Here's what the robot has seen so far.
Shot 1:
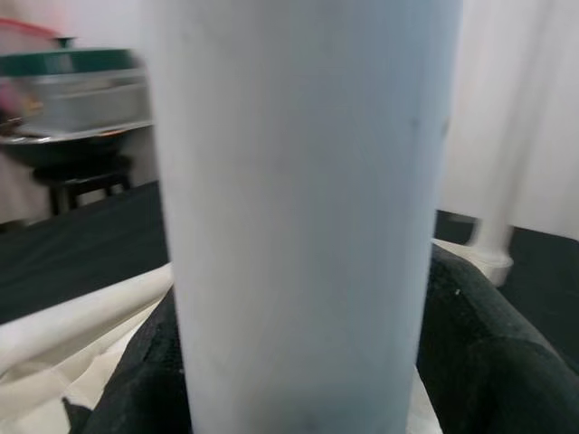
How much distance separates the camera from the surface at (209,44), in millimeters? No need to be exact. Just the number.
55
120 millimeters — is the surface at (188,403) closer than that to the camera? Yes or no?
yes
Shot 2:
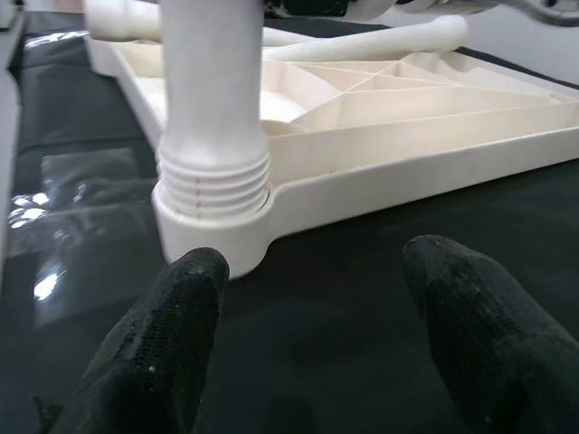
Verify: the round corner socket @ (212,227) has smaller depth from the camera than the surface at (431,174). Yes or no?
yes
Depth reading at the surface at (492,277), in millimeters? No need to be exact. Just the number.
70
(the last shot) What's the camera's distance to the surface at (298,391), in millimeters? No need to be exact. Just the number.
152
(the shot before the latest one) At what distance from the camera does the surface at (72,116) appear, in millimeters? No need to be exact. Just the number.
834
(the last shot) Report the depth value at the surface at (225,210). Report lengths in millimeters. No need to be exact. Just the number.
164
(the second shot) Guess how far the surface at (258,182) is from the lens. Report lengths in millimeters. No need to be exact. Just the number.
166
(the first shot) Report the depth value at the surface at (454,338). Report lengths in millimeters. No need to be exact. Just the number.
64
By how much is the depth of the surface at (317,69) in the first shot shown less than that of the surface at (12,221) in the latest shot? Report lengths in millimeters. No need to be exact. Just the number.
163
